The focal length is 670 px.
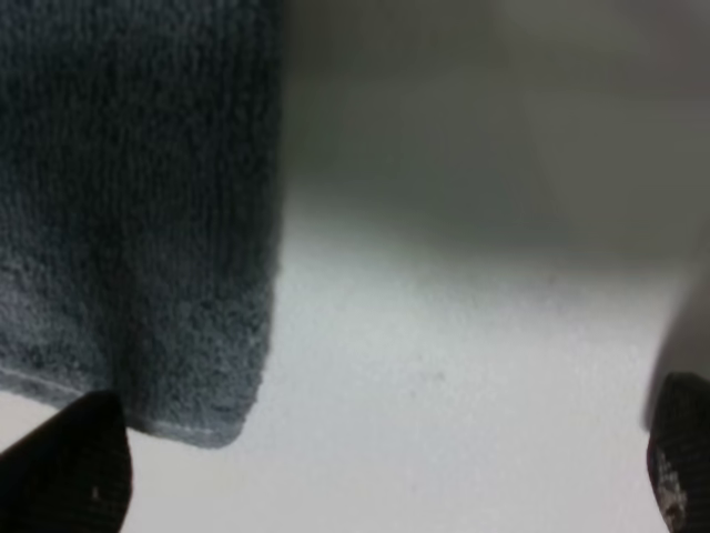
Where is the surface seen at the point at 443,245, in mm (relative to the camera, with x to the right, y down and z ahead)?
(12, -2, 90)

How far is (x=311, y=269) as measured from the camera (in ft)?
0.31

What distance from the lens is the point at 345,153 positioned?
85 millimetres

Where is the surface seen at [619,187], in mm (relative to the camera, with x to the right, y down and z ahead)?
(33, -9, 83)

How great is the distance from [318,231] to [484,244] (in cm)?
2.2

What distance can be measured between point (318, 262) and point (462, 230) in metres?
0.02

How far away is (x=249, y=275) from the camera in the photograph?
0.09 m

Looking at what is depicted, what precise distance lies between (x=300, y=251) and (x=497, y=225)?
27mm

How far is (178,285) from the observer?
0.10 meters

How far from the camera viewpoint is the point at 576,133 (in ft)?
0.26

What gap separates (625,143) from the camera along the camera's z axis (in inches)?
3.17

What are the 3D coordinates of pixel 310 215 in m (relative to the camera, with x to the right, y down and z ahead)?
(-0.006, -0.006, 0.090)

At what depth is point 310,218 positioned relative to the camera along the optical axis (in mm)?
90

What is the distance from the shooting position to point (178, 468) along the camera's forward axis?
4.53 inches

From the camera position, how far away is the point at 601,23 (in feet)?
0.24
